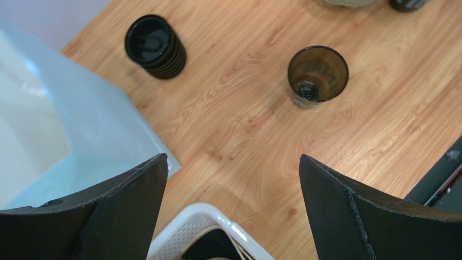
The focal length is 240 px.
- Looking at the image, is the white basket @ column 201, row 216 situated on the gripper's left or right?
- Left
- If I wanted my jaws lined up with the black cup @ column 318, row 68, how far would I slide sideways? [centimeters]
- Right by 14.4 cm
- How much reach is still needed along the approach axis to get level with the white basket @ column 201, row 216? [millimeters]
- 43 mm
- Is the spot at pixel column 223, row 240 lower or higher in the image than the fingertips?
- Lower
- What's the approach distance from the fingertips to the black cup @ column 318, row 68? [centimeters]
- 26.3 cm
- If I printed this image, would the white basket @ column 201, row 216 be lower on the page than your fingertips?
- Yes
